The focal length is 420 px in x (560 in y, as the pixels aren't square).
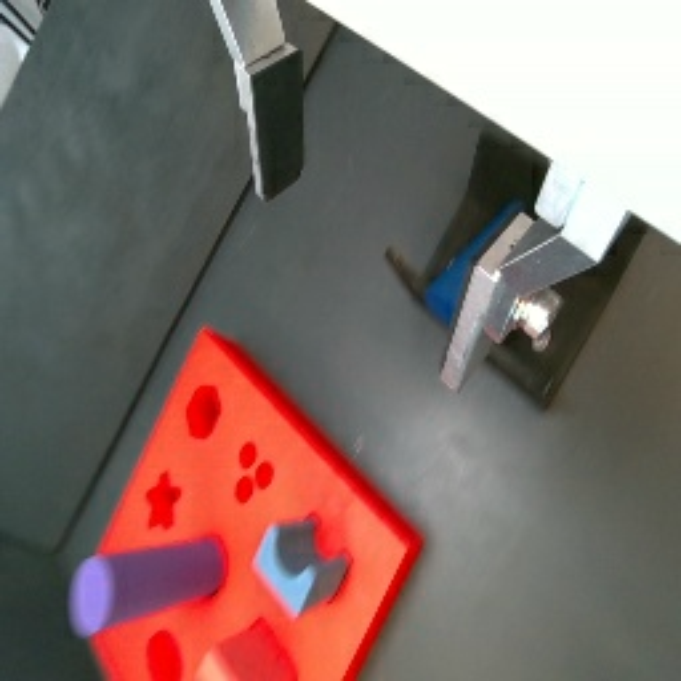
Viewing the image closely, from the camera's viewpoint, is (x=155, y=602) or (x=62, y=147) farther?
(x=62, y=147)

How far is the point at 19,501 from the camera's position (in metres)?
0.456

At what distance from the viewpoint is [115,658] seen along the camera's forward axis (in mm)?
357

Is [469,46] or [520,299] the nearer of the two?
[469,46]

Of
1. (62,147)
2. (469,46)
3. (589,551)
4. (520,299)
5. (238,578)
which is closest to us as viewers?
(469,46)

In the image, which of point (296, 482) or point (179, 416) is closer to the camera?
point (296, 482)

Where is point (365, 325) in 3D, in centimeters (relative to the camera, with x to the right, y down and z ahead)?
(2.9, -1.1, 36.4)

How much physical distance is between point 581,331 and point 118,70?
1.426 ft

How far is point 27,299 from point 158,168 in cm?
16.5

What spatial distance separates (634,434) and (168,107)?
44.4cm

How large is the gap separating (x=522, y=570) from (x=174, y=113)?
0.428 m

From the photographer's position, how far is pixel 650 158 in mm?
61

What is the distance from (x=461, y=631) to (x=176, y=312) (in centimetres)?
35.5

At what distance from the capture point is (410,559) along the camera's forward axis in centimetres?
29.5

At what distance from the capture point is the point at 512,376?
0.277m

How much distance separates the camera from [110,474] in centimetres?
46.7

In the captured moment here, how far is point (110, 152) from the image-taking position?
1.334ft

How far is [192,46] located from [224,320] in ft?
0.668

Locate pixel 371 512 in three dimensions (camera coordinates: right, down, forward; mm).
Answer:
(26, 86, 283)

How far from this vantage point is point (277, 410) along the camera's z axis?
0.329 meters

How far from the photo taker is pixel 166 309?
1.478ft

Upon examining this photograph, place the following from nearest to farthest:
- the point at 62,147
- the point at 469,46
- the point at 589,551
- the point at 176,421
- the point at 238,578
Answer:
1. the point at 469,46
2. the point at 589,551
3. the point at 238,578
4. the point at 176,421
5. the point at 62,147

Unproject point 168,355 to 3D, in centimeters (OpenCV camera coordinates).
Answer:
(-18.1, 1.0, 46.0)
